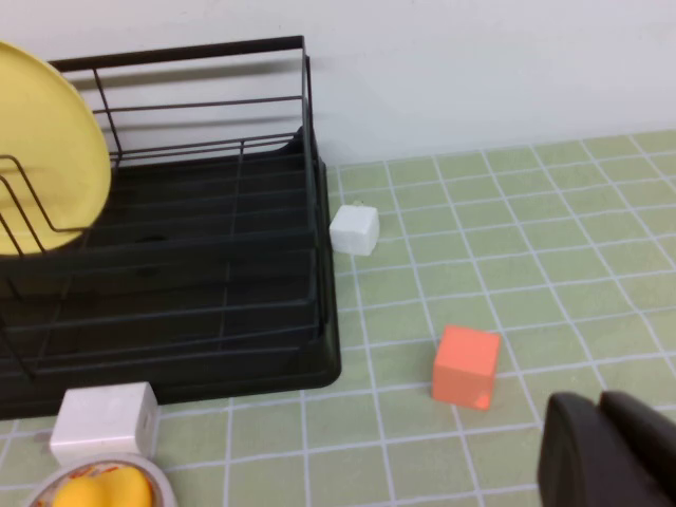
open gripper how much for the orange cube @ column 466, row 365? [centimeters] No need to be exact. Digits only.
4
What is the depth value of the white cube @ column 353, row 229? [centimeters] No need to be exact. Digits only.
54
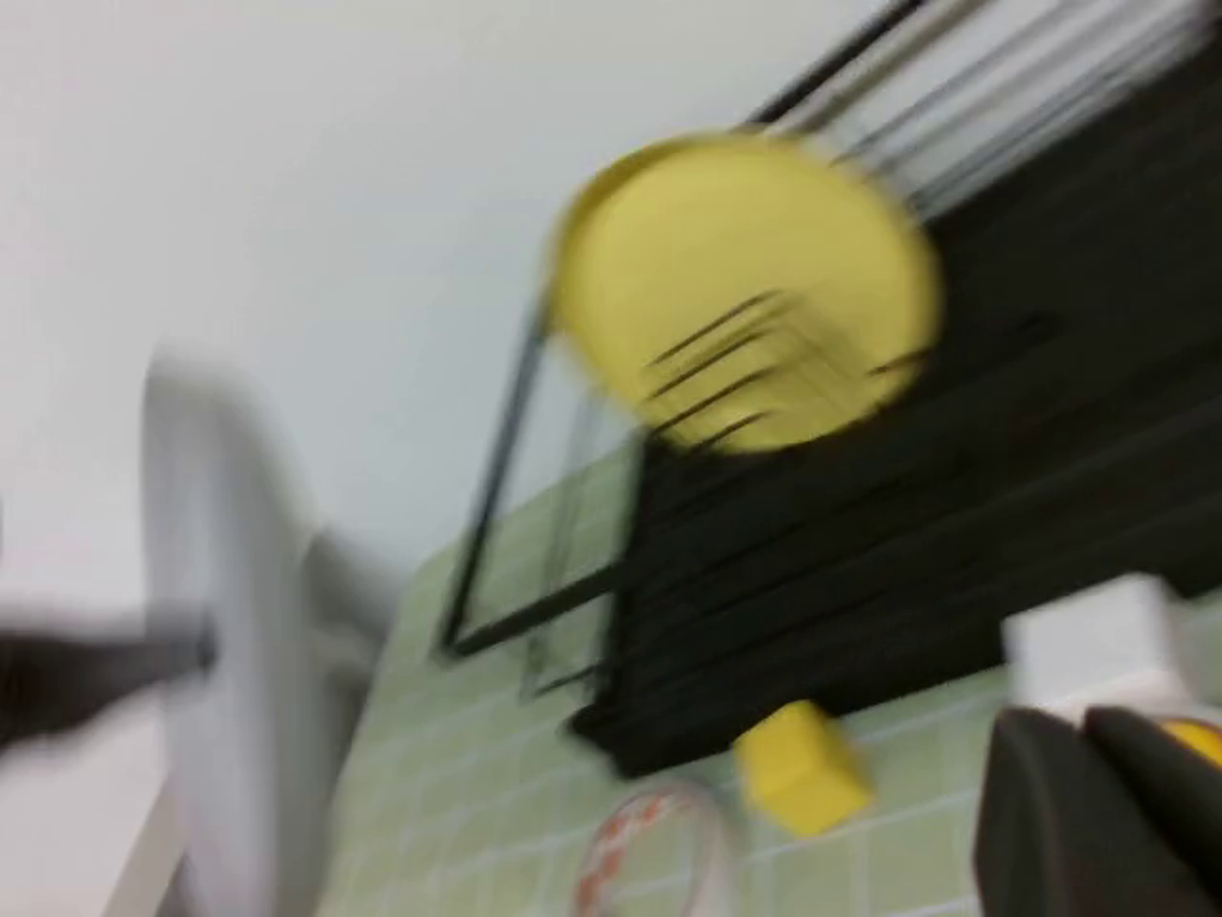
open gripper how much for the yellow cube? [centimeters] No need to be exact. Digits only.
5
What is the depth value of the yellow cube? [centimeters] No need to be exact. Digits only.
48
